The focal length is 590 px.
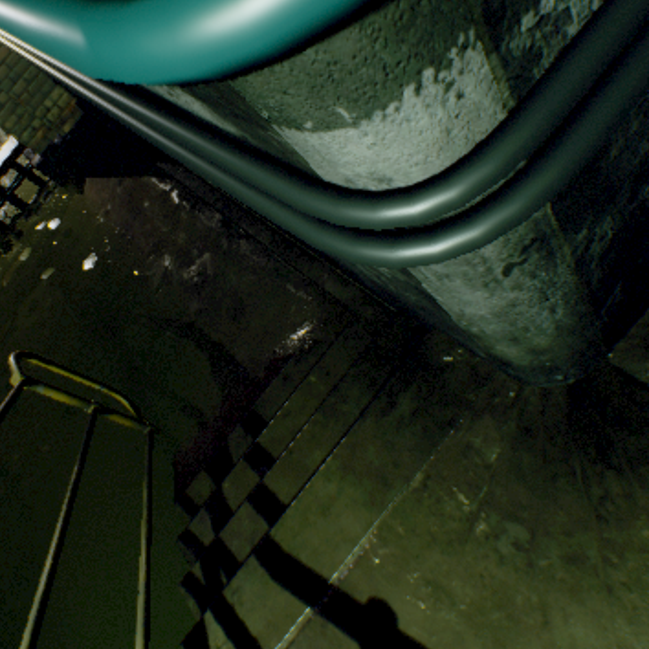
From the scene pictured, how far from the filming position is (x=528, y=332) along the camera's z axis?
156 centimetres

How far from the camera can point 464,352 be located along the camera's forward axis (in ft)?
6.84

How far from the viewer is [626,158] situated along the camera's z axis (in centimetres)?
128

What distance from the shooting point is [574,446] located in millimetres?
1850

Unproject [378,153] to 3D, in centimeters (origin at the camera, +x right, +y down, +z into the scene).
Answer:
(8, -26, 89)

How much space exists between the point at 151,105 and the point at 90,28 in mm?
866

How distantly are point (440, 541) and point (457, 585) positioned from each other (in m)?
0.11

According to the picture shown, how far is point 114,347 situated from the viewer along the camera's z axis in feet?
13.8

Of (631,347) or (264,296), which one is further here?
(264,296)

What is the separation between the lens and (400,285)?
1748 millimetres

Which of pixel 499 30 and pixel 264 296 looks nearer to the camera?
pixel 499 30

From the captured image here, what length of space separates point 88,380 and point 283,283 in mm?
1363

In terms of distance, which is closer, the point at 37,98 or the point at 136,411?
the point at 136,411

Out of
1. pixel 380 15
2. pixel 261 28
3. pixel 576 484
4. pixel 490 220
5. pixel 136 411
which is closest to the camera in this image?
pixel 261 28

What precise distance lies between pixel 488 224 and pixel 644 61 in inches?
13.6

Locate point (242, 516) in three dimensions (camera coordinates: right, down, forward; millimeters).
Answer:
(-340, 739, 2435)

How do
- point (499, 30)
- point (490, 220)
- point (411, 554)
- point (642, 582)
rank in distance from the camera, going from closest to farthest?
point (499, 30)
point (490, 220)
point (642, 582)
point (411, 554)

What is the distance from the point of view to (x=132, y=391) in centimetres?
396

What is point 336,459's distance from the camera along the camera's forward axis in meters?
2.15

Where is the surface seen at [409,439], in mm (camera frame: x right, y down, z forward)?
(260, 356, 2066)

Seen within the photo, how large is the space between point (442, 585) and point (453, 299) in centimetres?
90

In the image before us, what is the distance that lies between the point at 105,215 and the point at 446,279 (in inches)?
163

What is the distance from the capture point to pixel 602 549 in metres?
1.74
